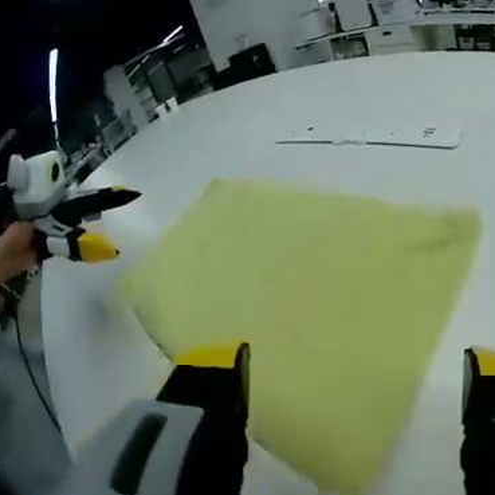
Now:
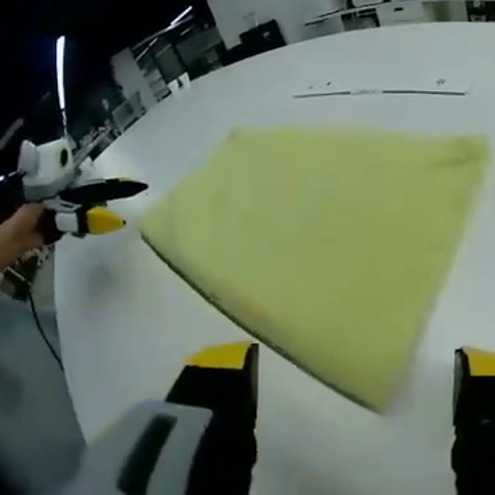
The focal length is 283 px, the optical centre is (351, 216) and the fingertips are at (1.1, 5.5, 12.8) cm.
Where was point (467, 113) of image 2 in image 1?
[457, 173]
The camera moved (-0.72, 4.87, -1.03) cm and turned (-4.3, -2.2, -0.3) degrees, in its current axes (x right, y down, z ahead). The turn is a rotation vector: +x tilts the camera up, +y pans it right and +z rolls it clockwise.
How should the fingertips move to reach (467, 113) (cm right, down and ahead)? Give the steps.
Same point in image 1: (457, 173)
Lens distortion: too large to triangulate
Estimated depth ≈ 28.3 cm
Right of the camera ≈ 12.9 cm
Down from the camera ≈ -11.6 cm
Offset = (right, down, depth) - fingertips = (12.9, -11.6, 28.3) - (1.1, 5.5, 12.8) = (11.8, -17.1, 15.5) cm
Would closing now pinch that exact spot? no
